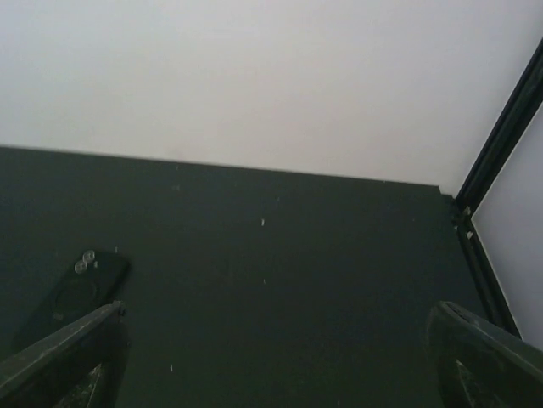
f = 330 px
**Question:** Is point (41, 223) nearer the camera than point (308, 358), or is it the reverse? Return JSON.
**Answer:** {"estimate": "point (308, 358)"}

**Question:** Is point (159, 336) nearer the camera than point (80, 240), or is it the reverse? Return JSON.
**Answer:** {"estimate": "point (159, 336)"}

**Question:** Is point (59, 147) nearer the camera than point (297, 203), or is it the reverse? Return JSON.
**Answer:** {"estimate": "point (297, 203)"}

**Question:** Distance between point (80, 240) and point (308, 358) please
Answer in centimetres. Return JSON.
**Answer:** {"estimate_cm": 37.8}

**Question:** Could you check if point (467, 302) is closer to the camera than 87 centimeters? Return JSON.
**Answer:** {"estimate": true}

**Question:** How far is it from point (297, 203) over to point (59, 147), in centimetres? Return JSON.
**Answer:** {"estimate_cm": 50.8}

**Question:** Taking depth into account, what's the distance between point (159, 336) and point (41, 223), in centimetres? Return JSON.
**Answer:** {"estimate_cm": 30.2}

